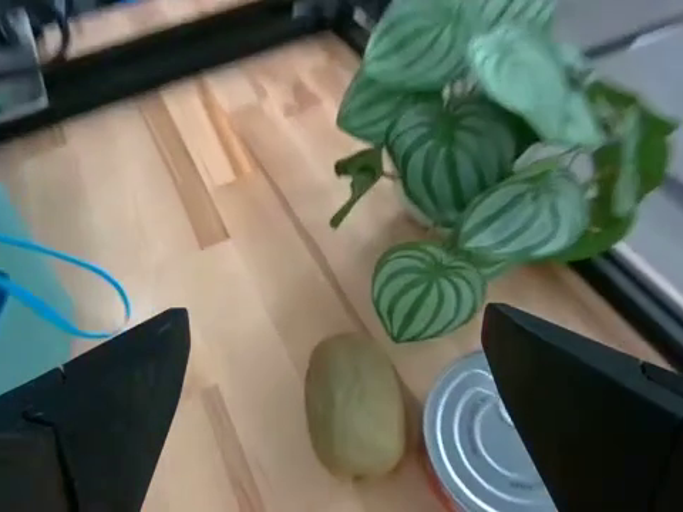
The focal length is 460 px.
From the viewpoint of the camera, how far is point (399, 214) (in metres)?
0.334

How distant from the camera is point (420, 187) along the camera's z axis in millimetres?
245

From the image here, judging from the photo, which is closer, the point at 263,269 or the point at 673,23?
the point at 263,269

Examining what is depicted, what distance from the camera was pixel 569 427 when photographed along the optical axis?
8.3 cm

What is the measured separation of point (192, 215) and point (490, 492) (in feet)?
0.839

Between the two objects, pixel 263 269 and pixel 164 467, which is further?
pixel 263 269

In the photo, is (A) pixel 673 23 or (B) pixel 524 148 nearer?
(B) pixel 524 148

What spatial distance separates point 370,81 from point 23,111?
32.5 cm

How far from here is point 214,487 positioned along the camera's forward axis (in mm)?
233

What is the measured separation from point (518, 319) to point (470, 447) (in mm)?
143

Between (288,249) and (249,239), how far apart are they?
29 mm

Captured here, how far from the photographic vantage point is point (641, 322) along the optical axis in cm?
27.5

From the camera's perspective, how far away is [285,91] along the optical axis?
42.0 cm

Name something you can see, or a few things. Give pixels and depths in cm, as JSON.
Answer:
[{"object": "kiwi", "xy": [355, 403], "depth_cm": 21.4}, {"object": "tin can", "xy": [493, 441], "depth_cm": 21.9}]

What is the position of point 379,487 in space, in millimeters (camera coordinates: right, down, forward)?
(18, 116, 235)

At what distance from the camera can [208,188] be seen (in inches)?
13.87

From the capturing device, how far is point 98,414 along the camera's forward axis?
0.065 meters

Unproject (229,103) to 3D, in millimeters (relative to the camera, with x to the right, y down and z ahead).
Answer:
(-102, -139, 413)
